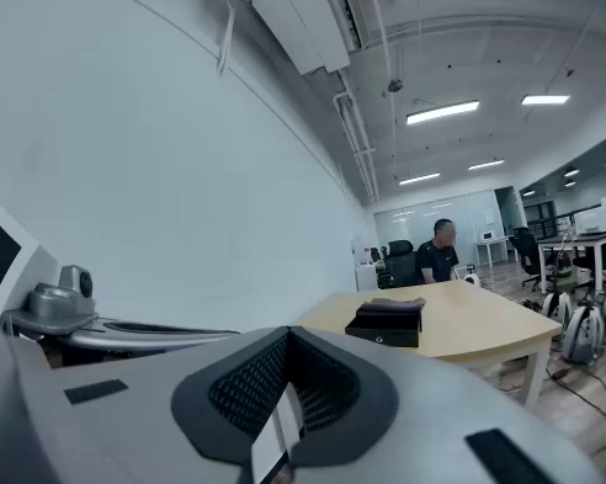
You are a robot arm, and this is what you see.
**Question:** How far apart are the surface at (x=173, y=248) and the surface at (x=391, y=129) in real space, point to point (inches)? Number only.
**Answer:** 169.7

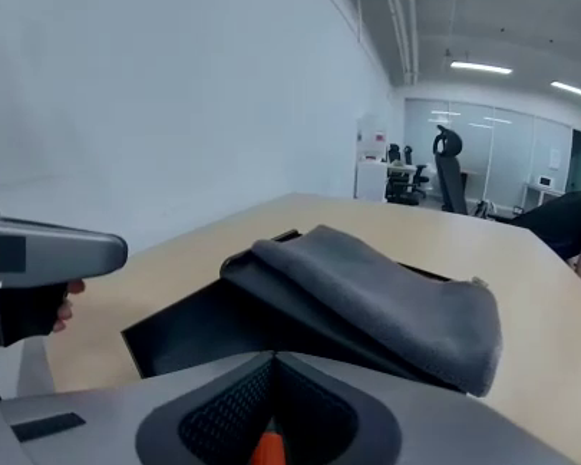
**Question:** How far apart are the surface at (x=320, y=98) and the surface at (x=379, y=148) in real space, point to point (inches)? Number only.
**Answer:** 39.6

